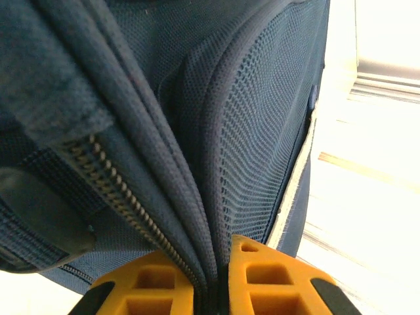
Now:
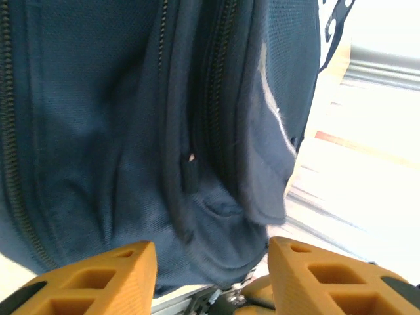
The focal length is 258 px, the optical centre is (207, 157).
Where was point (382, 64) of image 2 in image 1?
[394, 77]
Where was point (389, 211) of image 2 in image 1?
[409, 250]
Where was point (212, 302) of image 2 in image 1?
out of view
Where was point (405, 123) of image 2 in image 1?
out of view
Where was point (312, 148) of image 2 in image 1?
[316, 173]
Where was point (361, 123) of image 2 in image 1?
[371, 143]
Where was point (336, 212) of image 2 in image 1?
[345, 248]
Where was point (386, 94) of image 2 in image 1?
[400, 110]
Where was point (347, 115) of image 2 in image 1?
[355, 135]
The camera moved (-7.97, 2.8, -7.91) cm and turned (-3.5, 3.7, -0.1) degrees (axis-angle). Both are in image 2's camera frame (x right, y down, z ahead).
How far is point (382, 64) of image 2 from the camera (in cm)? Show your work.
Match in image 1: (394, 77)
Lens distortion: small
Corrected for the turn = (394, 77) rotated by (3.5, -3.7, 0.1) degrees = (373, 64)
Disparity in x = 373 − 382 = -9 px, too small to triangulate
Depth ≈ 80.5 cm
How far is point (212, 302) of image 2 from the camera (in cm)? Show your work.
Match in image 1: out of view, so can't triangulate
Depth ≈ 50.7 cm
